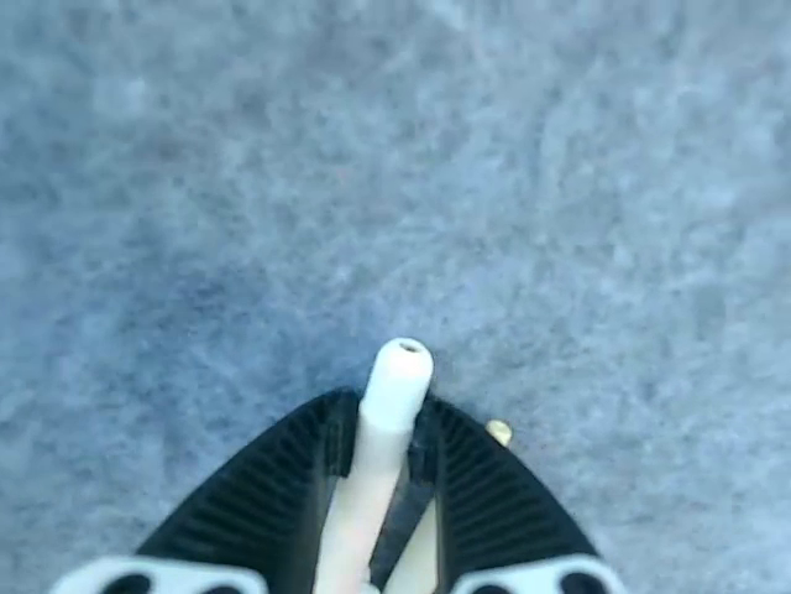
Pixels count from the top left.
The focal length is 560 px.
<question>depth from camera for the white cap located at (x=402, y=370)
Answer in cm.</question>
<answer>12.1</answer>
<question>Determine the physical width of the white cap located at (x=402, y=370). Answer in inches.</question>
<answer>0.5</answer>
